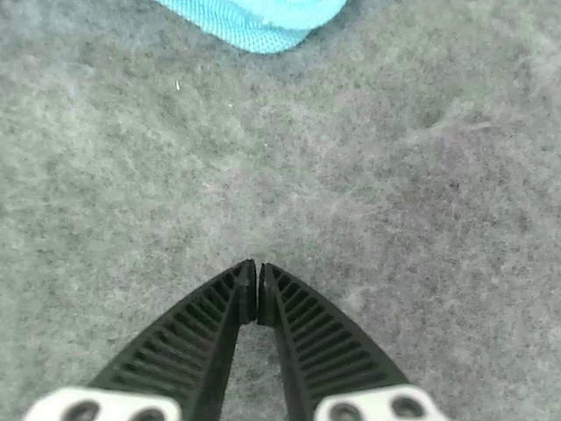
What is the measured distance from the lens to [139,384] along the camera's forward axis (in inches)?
3.07

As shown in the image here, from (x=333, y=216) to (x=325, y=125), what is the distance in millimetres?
33

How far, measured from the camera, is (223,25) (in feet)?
0.43

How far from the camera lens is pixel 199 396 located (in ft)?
0.25

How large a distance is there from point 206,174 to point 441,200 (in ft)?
0.28

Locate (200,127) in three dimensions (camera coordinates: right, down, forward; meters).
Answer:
(-0.031, -0.029, 0.136)

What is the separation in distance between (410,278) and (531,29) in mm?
112

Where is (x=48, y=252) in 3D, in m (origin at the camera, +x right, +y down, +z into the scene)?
(-0.077, 0.013, 0.127)

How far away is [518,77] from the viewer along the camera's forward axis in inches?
6.12

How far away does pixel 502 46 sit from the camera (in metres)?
0.16

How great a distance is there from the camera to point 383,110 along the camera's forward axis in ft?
0.48

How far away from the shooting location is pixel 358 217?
142 mm

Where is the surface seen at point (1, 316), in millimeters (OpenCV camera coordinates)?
(-90, 33, 124)

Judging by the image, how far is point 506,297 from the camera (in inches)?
5.83

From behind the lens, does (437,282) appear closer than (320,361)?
No

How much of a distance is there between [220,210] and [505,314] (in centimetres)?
11.1

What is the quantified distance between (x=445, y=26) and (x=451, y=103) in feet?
0.10

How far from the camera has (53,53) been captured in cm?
13.1

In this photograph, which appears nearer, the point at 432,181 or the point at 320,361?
the point at 320,361

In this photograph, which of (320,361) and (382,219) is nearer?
(320,361)
